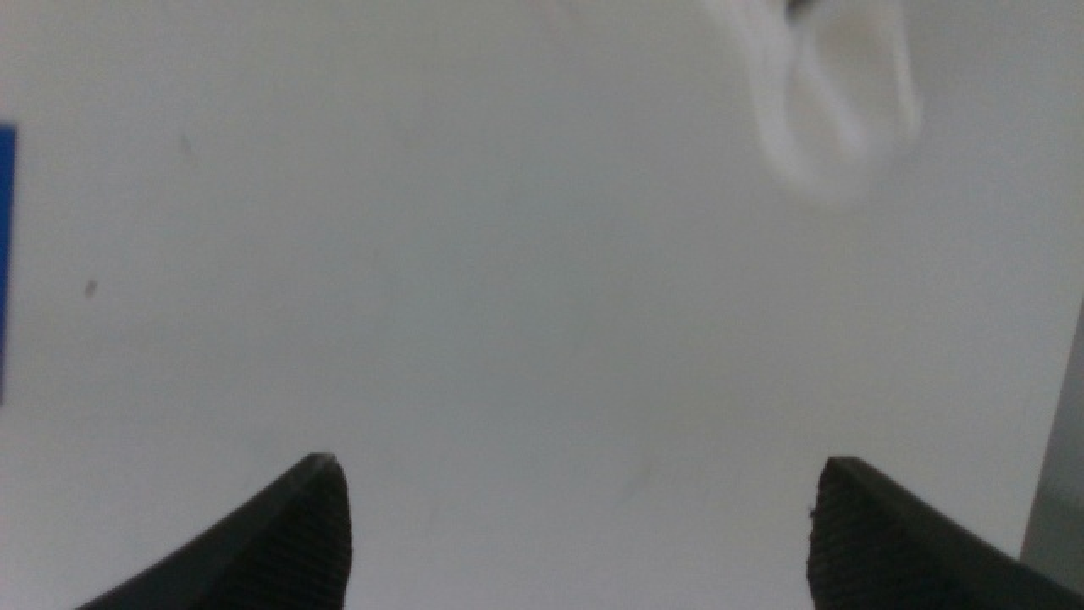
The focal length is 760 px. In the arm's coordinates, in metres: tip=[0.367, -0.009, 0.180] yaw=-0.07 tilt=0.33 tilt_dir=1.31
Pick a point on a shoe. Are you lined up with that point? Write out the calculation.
Shoe: pixel (834, 88)
Going straight down, the gripper lands at: (530, 382)
Gap right in the picture: about 0.109 m
Gap up in the picture: about 0.107 m
Picture right, in the arm's axes = (cos(yaw), sin(yaw)) = (cos(-0.07), sin(-0.07)) = (0.998, -0.070)
Picture up, in the arm's axes = (-sin(yaw), cos(yaw)) = (0.070, 0.998)
Move = gap right * picture right + gap up * picture up = 0.109 * (0.998, -0.070) + 0.107 * (0.070, 0.998) = (0.116, 0.099) m
Goal = tip + move = (0.367, -0.009) + (0.116, 0.099) = (0.483, 0.090) m
Length of the move = sqrt(0.116^2 + 0.099^2) = 0.153 m
Lined up (within 0.02 m)? 0.153 >= 0.02, so no
